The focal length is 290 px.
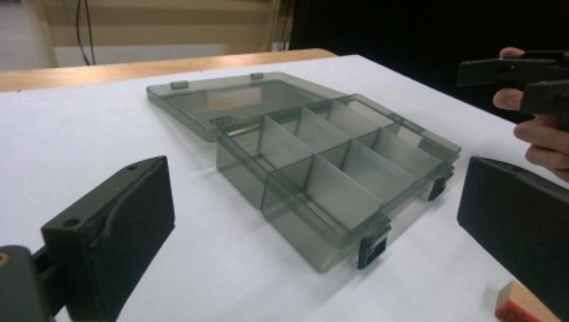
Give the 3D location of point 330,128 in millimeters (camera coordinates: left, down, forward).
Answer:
(-43, -31, 270)

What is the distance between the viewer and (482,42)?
3.052 ft

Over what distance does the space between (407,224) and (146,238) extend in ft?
0.721

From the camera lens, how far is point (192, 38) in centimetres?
156.9

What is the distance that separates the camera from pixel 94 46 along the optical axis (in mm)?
1308

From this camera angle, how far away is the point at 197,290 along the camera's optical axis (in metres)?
0.164

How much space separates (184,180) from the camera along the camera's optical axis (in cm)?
23.3

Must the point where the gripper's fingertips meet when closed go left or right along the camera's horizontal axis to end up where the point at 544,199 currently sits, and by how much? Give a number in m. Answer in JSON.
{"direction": "right", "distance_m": 0.050}

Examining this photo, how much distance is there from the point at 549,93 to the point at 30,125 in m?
0.433

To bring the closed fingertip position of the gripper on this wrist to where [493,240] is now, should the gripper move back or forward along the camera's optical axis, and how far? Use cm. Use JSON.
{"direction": "back", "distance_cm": 3.2}

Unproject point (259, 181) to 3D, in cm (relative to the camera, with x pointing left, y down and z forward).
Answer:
(1.8, 1.5, 20.9)

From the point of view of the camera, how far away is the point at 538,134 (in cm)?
28.2

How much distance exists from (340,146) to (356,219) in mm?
65

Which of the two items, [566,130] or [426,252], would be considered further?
[566,130]

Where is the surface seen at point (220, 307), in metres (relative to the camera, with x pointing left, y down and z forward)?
(0.035, 0.081, 0.159)

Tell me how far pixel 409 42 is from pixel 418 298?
45.00 inches

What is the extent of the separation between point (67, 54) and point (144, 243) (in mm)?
1801

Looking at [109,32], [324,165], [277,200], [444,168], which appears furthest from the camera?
[109,32]

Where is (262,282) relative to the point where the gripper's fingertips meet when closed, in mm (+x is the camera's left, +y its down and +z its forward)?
(23, 71, 64)

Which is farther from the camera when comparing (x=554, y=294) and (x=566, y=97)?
(x=566, y=97)

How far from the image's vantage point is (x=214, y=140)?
23.8 centimetres

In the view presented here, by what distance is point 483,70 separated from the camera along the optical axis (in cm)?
29.4

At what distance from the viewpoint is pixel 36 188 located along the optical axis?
0.648 feet

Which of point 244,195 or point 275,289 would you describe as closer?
point 275,289

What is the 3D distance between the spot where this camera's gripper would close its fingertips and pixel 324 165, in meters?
0.111

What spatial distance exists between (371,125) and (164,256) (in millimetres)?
219

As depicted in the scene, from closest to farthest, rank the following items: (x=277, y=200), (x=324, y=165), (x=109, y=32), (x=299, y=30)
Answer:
(x=277, y=200), (x=324, y=165), (x=109, y=32), (x=299, y=30)
